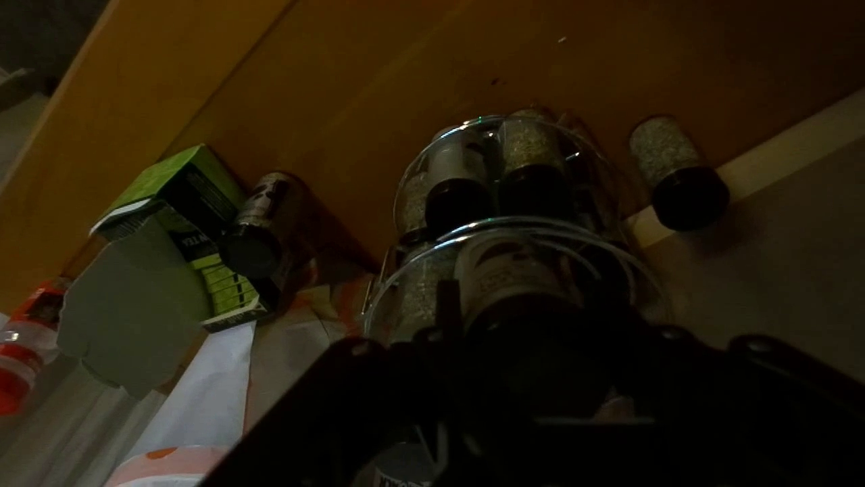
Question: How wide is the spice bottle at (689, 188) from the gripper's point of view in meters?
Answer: 0.037

